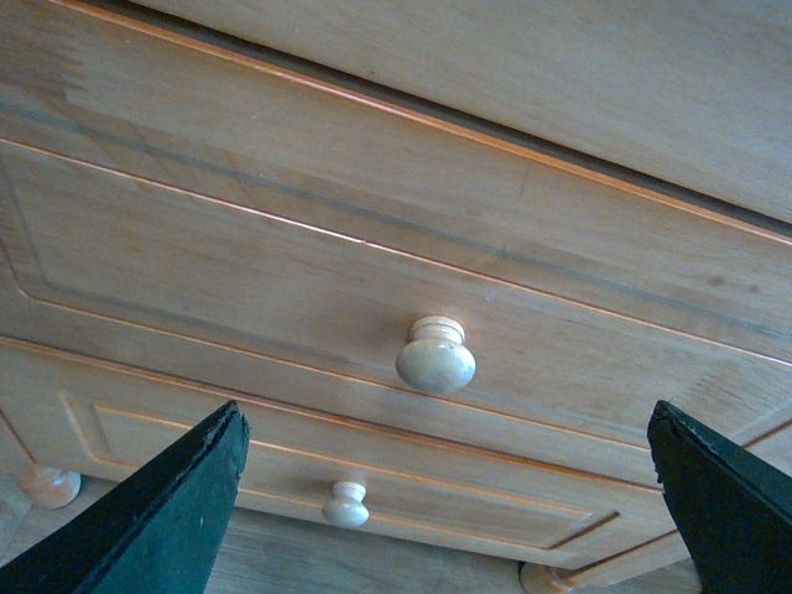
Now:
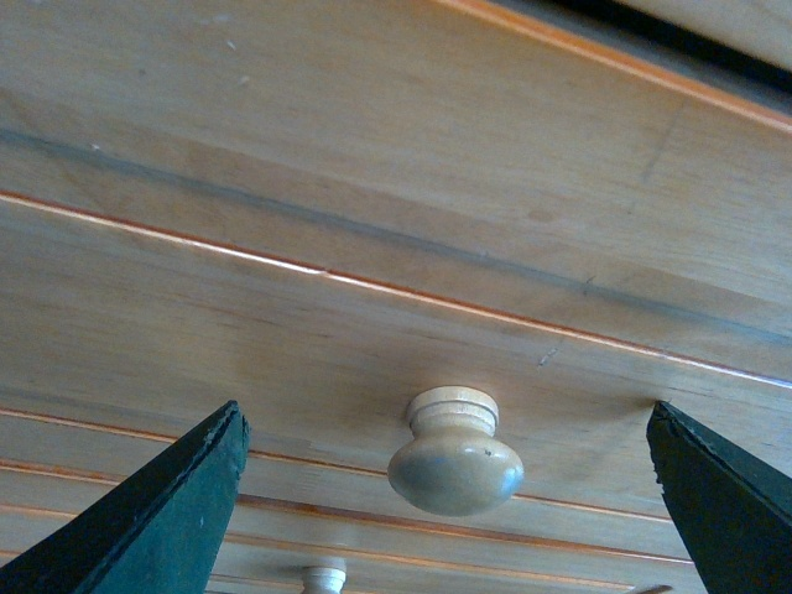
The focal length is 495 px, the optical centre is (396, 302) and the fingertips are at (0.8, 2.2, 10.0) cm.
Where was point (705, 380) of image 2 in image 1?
[585, 315]
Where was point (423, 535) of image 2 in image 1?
[424, 447]
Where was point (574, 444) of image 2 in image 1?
[516, 363]
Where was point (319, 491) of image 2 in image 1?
[351, 402]
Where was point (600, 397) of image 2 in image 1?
[525, 326]
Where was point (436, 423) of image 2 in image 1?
[424, 335]
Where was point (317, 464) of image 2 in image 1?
[351, 378]
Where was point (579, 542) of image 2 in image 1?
[536, 458]
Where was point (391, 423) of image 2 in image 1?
[399, 343]
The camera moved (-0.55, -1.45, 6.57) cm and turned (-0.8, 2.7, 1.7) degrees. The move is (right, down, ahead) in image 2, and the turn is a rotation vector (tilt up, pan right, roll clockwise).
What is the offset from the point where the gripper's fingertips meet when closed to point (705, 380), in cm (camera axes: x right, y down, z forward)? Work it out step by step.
In image 1: (585, 315)
Lens distortion: small
Without the rotation = (585, 315) rotated by (0.8, -2.7, -1.7) degrees = (559, 303)
Disparity in x = 559 - 705 = -146 px
Pixels from centre = 559 - 396 = 163 px
Depth = (focal length * move right - pixels from centre * move ahead) / disparity = (495 * (-0.55) - 163 * 6.57) / (-146) = (-272.25 - 1070.91) / (-146) = -1343.16 / (-146) = 9.2 cm
Right of the camera = (x - centre x) * depth / focal length = (705 - 396) * 9.2 / 495 = 5.7 cm
Down from the camera = (y - centre y) * depth / focal length = (380 - 302) * 9.2 / 495 = 1.4 cm
From the fingertips = (right, down, depth) - fingertips = (5.7, 1.4, 9.2) - (0.8, 2.2, 10.0) = (4.9, -0.8, -0.8) cm
Would the fingertips close on that exact spot? no
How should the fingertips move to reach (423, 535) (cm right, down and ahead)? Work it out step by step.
In image 1: (424, 447)
Lens distortion: small
Without the rotation = (424, 447) rotated by (0.8, -2.7, -1.7) degrees = (405, 439)
Disparity in y = 439 - 535 = -96 px
Pixels from centre = 439 - 302 = 137 px
Depth = (focal length * move down - pixels from centre * move ahead) / disparity = (495 * (-1.45) - 137 * 6.57) / (-96) = (-717.75 - 900.09) / (-96) = -1617.84 / (-96) = 16.9 cm
Right of the camera = (x - centre x) * depth / focal length = (423 - 396) * 16.9 / 495 = 0.9 cm
Down from the camera = (y - centre y) * depth / focal length = (535 - 302) * 16.9 / 495 = 8.0 cm
From the fingertips = (right, down, depth) - fingertips = (0.9, 8.0, 16.9) - (0.8, 2.2, 10.0) = (0.1, 5.8, 6.9) cm
Would the fingertips close on that exact spot? no
